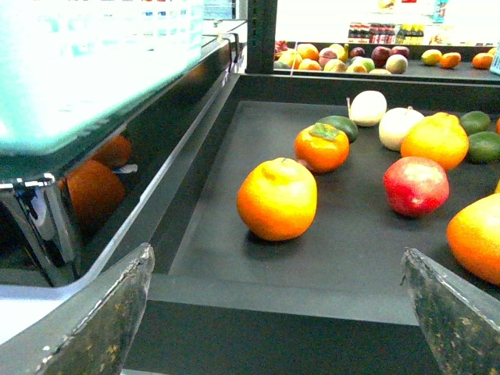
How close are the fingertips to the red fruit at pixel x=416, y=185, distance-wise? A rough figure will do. Distance is 343 millimetres.
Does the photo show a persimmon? Yes.
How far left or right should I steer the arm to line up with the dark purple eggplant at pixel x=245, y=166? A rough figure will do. I don't see a dark purple eggplant.
